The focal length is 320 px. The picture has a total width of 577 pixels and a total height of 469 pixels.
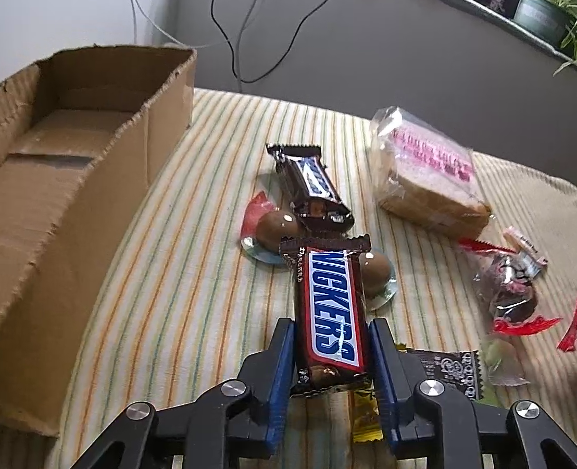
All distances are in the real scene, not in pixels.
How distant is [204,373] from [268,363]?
48 millimetres

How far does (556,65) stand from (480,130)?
26.3 cm

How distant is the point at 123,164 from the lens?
13.6 cm

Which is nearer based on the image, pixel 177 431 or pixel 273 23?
pixel 177 431

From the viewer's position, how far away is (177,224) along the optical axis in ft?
0.584

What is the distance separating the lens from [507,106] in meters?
0.556

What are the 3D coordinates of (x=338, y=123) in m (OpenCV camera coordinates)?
(0.046, -0.106, 0.291)

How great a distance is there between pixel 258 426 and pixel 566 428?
19.2 centimetres

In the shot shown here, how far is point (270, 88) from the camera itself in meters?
0.618

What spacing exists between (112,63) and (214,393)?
27.2cm

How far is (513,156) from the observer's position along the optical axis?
641mm

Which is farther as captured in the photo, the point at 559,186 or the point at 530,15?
the point at 530,15

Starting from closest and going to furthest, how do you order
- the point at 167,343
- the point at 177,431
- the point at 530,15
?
the point at 177,431
the point at 167,343
the point at 530,15

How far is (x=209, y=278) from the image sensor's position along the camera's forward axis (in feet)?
0.518

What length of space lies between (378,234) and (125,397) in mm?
171

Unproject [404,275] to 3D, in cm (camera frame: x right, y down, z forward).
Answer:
(6.9, 2.4, 18.1)

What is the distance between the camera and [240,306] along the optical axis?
0.493ft

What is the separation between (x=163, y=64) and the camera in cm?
22.0

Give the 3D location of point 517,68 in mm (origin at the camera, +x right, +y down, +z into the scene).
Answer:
(470, -367, 486)

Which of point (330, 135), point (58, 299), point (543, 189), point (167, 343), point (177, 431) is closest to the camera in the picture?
point (177, 431)

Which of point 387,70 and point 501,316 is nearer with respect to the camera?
point 501,316

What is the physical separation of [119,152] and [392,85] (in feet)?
1.956

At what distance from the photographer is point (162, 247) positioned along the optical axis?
0.541 feet
